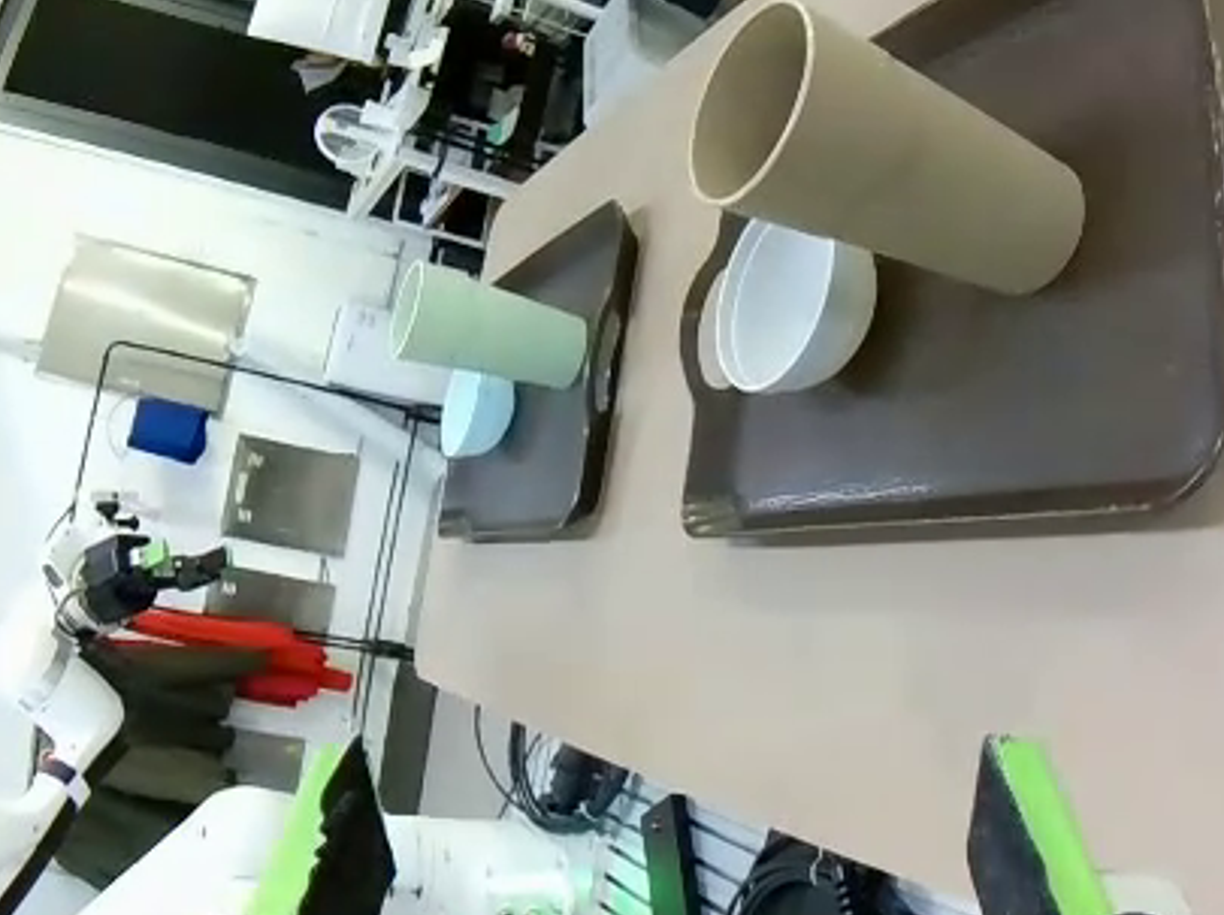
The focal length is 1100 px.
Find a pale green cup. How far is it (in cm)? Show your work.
Position in the image: (454, 321)
Opposite edges: (394, 307), (583, 345)
Size in pixels = √((583 − 394)² + (345 − 307)²) = 193 px
Real size ≈ 16.7 cm
Depth = focal length × real size ÷ size in pixels = 1100 × 16.7 ÷ 193 = 95.2 cm
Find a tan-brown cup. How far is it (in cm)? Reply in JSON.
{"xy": [823, 140], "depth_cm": 37.6}
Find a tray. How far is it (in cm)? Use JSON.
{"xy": [1065, 406], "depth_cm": 44.4}
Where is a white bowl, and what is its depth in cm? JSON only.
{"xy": [476, 421], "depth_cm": 103.9}
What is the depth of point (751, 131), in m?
0.443
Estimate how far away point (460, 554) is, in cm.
115.2
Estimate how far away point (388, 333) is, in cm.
426.6
